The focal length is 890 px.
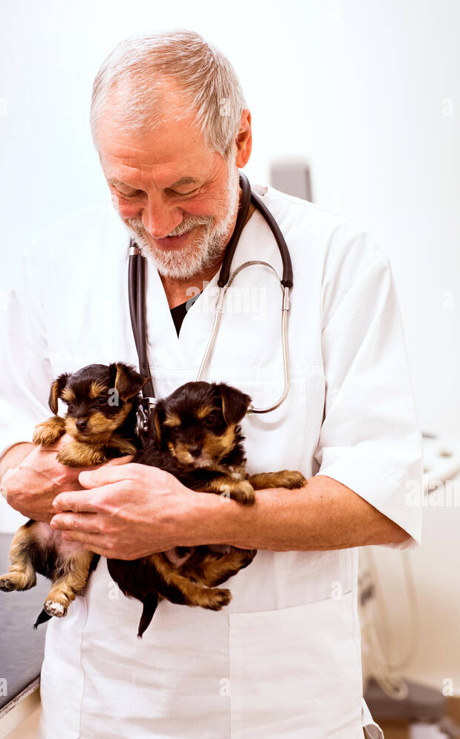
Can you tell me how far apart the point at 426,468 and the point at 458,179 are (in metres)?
0.92

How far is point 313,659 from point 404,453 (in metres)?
0.36

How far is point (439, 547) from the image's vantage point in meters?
2.94

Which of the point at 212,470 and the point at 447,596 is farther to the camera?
the point at 447,596

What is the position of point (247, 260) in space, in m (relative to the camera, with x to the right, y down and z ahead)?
(0.03, -0.18, 1.46)

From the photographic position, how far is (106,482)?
1274 millimetres

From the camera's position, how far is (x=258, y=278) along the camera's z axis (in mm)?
1439

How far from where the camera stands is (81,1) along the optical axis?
2901 mm

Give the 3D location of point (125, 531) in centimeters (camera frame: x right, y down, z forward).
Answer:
(-15, 23, 125)

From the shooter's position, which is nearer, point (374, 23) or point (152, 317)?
point (152, 317)

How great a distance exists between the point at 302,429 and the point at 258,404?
0.08m

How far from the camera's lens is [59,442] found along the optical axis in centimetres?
138

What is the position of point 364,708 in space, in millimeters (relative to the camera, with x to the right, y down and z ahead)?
(221, 555, 1479)

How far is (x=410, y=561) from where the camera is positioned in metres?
2.97

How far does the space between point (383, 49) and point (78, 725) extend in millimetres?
2171

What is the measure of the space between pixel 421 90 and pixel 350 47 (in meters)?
0.26

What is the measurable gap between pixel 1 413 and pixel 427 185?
5.74ft

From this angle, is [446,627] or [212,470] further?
[446,627]

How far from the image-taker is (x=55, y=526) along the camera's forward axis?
1.31m

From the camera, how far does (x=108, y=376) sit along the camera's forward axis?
4.37 ft

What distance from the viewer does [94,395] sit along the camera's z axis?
1.32 m
